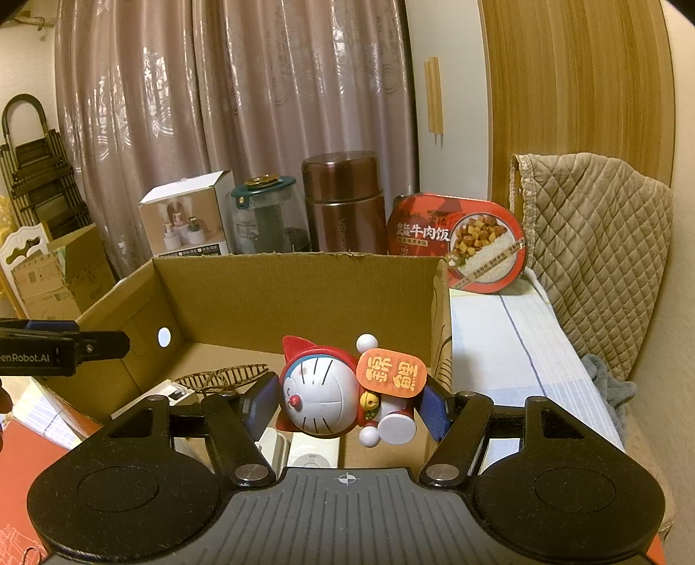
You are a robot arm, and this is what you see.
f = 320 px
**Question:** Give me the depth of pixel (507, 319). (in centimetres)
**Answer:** around 38.3 centimetres

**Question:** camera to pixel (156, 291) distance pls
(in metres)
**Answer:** around 0.347 metres

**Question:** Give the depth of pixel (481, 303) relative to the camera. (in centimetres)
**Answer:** around 41.8 centimetres

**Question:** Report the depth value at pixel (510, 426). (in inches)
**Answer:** around 3.1 inches

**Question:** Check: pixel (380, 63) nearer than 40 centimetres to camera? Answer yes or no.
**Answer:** no

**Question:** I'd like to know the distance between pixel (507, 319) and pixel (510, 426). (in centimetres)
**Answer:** around 34.2 centimetres

